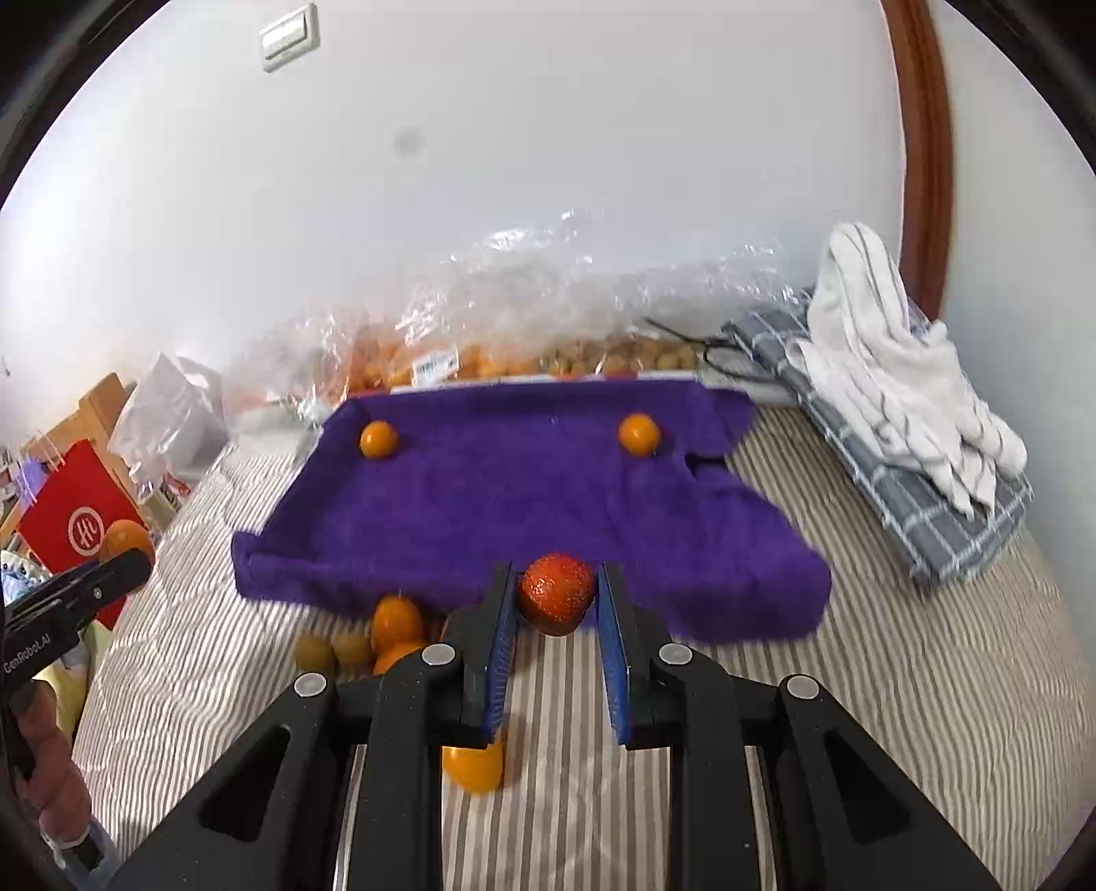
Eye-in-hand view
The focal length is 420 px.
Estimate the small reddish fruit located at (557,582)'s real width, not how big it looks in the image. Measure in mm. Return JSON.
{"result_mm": 19}
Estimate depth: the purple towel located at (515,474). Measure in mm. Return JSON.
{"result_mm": 326}
